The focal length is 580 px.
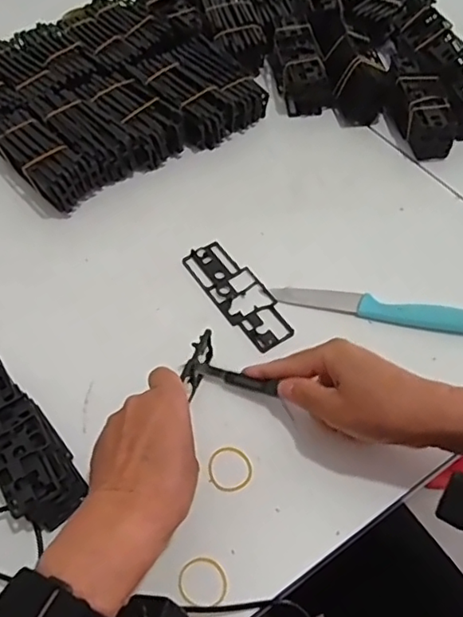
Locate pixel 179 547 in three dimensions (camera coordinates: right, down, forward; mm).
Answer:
(-35, 160, 391)

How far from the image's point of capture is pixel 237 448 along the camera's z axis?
42.6cm

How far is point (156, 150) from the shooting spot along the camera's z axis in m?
0.578

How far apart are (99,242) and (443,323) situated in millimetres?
319

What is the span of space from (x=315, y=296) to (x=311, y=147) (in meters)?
0.198

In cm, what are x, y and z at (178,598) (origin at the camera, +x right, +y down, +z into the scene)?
(-3.4, 18.4, 37.2)

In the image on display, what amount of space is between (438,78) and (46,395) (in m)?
0.507

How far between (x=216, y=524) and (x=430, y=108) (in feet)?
1.469

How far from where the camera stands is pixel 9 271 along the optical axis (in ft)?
1.732

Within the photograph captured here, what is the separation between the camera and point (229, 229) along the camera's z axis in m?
0.549

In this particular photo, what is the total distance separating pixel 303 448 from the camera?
428 millimetres

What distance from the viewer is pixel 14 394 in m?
0.425

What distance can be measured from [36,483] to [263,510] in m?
0.155

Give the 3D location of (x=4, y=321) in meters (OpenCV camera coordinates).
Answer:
(-0.194, 0.011, 0.495)

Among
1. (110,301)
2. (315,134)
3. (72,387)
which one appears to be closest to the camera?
(72,387)

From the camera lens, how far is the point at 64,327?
1.622 ft

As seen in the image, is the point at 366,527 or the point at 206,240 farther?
the point at 206,240

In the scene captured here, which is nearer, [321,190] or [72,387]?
[72,387]

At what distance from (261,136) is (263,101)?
0.037 m

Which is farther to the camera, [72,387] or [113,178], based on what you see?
[113,178]

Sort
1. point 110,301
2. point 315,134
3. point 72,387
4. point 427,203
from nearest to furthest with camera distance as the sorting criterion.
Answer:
point 72,387, point 110,301, point 427,203, point 315,134

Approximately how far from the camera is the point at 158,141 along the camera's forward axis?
1.891 ft

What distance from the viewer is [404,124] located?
612 millimetres
